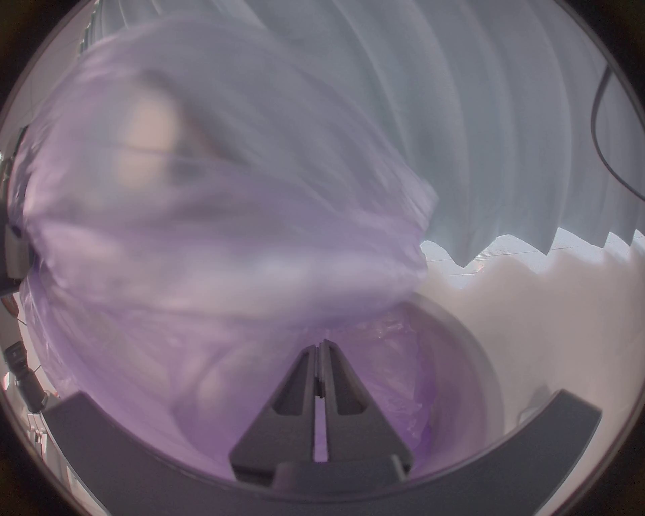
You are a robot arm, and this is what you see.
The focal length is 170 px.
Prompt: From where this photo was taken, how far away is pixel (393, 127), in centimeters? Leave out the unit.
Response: 27.1

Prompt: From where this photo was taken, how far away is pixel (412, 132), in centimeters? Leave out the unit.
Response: 25.7

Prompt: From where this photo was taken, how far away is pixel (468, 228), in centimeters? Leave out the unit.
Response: 27.5

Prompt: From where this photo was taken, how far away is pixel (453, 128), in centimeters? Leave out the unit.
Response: 18.9

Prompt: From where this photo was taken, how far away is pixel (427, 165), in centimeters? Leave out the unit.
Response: 27.4

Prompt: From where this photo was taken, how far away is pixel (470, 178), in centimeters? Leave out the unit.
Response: 22.4

